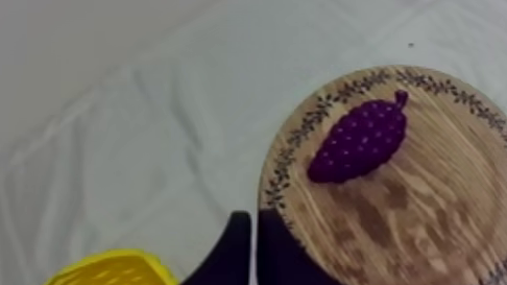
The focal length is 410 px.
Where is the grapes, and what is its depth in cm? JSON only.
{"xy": [360, 140], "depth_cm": 42.6}
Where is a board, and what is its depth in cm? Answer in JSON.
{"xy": [437, 234], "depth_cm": 39.0}
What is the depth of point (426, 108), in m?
0.463
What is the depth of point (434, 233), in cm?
39.2
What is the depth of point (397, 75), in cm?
49.2
